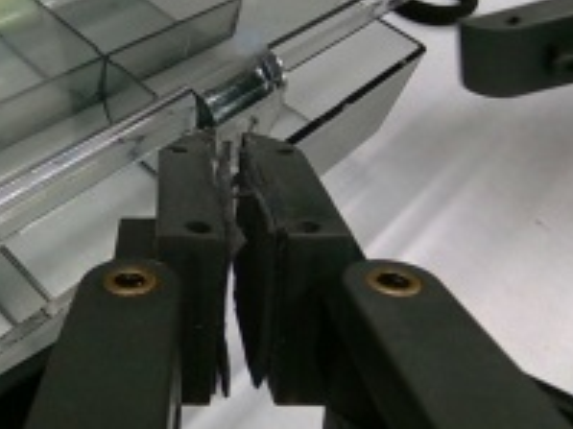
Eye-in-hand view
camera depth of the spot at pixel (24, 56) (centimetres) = 19
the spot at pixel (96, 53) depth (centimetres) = 17
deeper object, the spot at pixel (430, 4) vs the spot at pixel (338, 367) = spot at pixel (430, 4)
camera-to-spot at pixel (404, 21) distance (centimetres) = 28
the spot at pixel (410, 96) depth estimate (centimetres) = 24
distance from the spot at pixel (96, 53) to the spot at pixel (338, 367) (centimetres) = 12
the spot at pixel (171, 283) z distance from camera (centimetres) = 7
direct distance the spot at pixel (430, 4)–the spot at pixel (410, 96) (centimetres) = 6
